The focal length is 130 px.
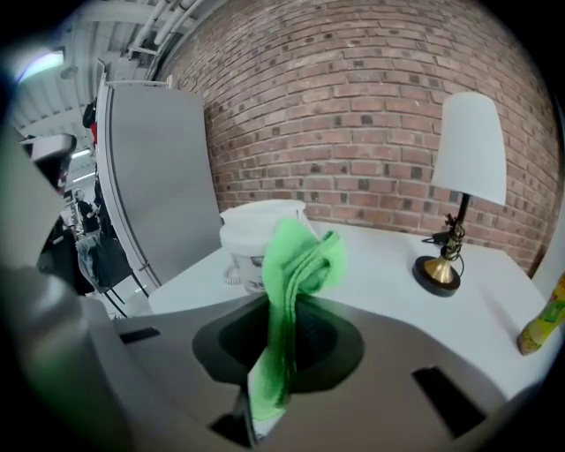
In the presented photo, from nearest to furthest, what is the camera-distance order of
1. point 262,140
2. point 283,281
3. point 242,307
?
1. point 242,307
2. point 283,281
3. point 262,140

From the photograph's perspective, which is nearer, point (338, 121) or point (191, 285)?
point (191, 285)

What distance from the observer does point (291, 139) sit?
50.1 cm

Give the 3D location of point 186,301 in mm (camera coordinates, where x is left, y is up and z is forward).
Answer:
(214, -164, 231)

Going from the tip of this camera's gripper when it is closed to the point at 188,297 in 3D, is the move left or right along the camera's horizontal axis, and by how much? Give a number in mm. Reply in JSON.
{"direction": "left", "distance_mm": 209}

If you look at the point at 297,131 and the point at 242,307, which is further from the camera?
the point at 297,131

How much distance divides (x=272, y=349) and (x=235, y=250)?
0.089m

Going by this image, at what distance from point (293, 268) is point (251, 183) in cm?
67.3

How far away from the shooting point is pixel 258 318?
7.9 centimetres

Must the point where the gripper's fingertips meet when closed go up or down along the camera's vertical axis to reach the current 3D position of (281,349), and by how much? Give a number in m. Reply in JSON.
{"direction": "down", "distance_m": 0.046}

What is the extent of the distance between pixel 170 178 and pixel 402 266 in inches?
37.57

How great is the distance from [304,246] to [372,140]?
510mm

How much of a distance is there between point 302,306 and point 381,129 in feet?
1.879

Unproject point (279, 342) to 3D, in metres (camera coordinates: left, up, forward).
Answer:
(0.004, -0.092, 0.087)

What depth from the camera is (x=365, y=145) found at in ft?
1.282

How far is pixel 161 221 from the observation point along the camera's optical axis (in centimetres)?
49.9

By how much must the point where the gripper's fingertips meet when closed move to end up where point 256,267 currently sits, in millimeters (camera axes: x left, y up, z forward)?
(18, 17, 7)

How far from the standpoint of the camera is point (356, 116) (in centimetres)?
36.1

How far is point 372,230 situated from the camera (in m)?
0.470

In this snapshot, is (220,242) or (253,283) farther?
(220,242)

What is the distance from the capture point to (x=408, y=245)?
35.2 centimetres

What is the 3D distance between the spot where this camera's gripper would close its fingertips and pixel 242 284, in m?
0.207

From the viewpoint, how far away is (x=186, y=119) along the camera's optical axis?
1.609 ft

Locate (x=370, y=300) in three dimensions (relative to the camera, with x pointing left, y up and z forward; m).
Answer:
(-0.167, -0.144, 0.214)

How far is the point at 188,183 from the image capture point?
0.598 meters

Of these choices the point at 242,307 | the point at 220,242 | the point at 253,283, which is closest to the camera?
the point at 242,307

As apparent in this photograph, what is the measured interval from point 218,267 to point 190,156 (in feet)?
2.038
